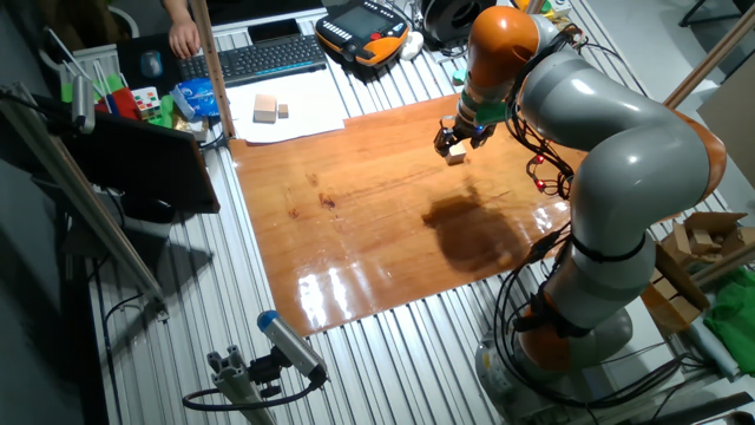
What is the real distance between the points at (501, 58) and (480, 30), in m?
0.065
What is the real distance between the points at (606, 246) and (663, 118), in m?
0.197
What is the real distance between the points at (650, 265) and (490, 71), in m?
0.441
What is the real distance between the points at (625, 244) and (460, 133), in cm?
56.1
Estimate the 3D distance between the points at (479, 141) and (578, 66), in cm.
48.1
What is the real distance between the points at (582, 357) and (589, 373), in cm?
5.5
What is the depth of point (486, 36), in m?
0.960
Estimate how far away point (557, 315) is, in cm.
92.1
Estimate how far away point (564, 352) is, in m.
0.937
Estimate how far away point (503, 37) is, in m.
0.943
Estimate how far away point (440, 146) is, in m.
1.268
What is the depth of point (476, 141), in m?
1.338
